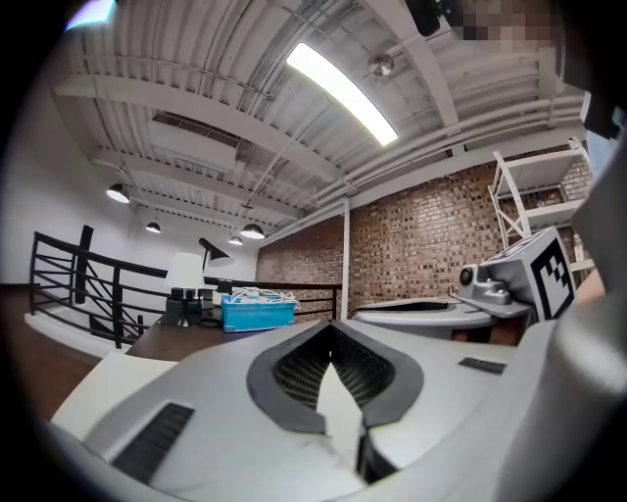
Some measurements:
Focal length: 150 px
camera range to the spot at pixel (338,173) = 227.1 centimetres.
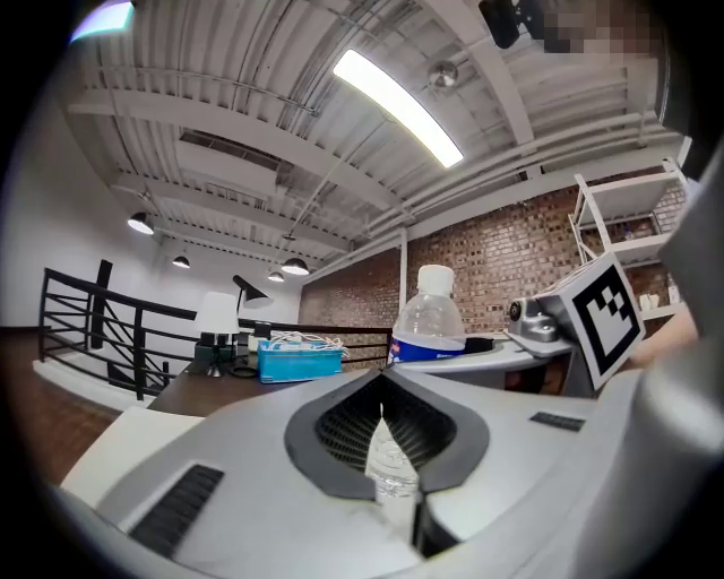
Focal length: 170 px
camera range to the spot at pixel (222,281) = 392.1 centimetres.
